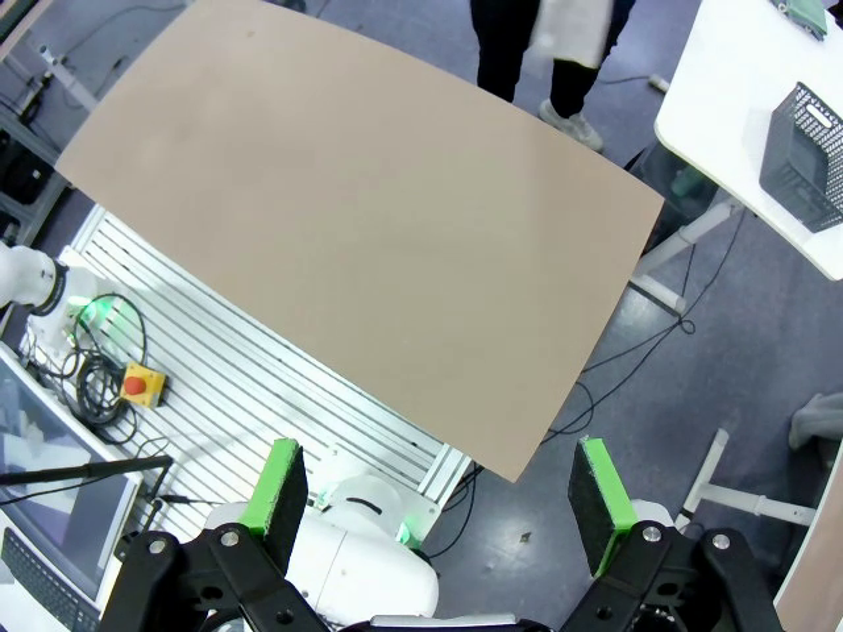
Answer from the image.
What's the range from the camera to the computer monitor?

about 77.3cm

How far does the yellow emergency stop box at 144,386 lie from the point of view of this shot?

about 81.7cm

